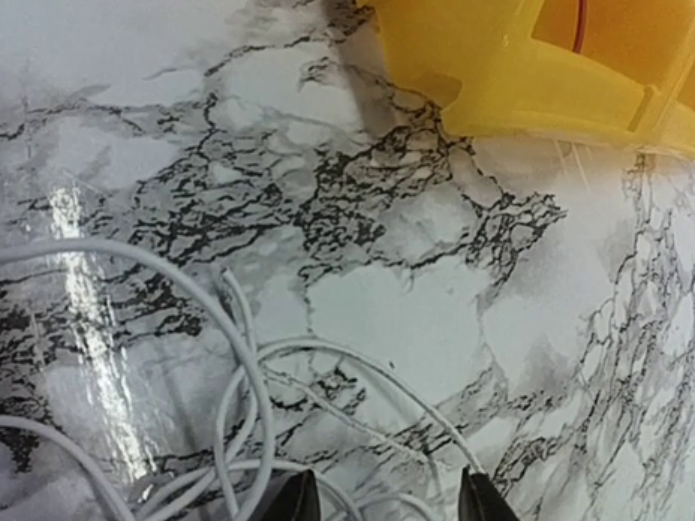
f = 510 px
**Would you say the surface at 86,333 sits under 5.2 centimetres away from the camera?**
No

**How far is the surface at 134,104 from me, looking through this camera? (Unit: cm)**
9.8 centimetres

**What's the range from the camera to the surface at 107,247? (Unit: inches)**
3.5 inches

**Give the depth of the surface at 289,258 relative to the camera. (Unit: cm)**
11.2 centimetres

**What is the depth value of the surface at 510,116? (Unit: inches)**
4.8 inches

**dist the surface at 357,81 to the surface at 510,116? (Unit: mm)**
44 millimetres

